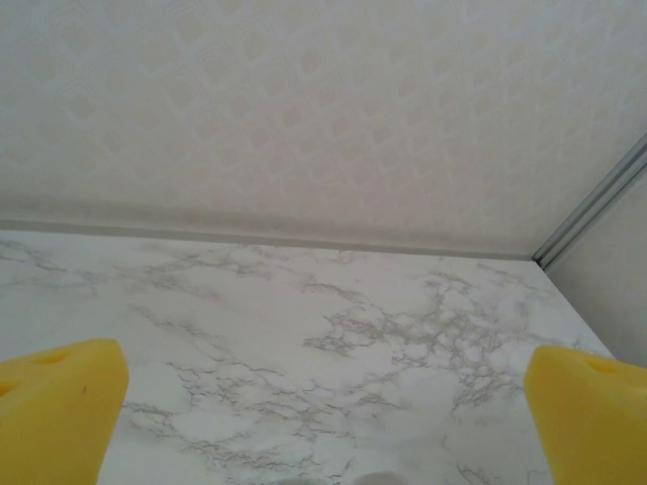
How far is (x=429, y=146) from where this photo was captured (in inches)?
22.42

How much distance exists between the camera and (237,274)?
1.725 feet

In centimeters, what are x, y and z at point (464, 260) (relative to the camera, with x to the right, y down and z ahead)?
(26.8, 3.3, 73.5)

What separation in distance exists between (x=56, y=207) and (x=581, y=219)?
911 mm

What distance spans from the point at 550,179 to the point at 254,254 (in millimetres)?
541

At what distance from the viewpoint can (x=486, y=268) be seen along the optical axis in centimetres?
74.0

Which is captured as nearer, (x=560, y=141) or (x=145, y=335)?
(x=145, y=335)

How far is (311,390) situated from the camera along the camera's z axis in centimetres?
43.7

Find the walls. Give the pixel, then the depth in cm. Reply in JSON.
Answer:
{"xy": [304, 101], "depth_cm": 47.0}

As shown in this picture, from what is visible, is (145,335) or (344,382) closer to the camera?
(145,335)

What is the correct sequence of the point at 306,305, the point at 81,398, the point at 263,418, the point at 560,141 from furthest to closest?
1. the point at 560,141
2. the point at 306,305
3. the point at 263,418
4. the point at 81,398

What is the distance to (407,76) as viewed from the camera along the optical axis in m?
0.478

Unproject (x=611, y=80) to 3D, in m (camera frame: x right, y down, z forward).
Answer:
(0.423, -0.236, 0.572)

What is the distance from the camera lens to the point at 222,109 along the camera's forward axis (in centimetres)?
45.4

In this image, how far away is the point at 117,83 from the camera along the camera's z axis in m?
0.405

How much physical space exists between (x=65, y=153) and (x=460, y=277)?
610 millimetres

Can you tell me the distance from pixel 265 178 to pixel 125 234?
199 mm

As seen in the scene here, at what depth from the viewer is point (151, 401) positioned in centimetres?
37.3
